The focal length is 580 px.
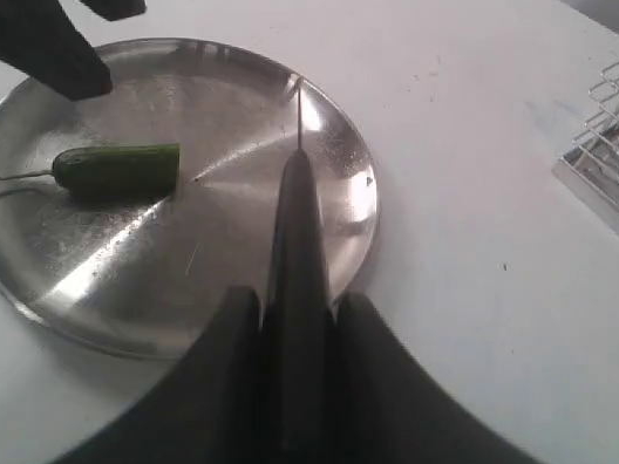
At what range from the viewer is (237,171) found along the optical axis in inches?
16.64

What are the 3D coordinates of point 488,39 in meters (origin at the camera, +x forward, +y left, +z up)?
(0.613, -0.192, 0.208)

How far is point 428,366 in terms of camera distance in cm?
37.3

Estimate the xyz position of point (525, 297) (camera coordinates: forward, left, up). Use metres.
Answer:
(0.416, -0.153, -0.045)

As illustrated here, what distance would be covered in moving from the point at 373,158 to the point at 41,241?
256 mm

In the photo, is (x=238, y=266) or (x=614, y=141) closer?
(x=238, y=266)

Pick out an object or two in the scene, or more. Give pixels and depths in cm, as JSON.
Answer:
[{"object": "pepper", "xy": [121, 168], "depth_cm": 38.3}, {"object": "blade", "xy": [298, 122], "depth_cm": 45.7}]

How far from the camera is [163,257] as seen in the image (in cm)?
37.3

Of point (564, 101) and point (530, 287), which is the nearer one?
point (530, 287)

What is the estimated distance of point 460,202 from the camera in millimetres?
462

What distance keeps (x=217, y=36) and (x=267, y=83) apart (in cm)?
11.0

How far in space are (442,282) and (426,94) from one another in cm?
20.9

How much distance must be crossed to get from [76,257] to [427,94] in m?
0.344

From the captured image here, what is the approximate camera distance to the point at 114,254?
0.369 meters

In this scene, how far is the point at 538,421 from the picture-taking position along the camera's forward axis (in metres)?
0.362

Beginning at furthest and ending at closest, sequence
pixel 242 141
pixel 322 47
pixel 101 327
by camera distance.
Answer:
pixel 322 47 > pixel 242 141 > pixel 101 327

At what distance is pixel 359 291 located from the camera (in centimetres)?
39.5

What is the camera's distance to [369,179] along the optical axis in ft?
1.442
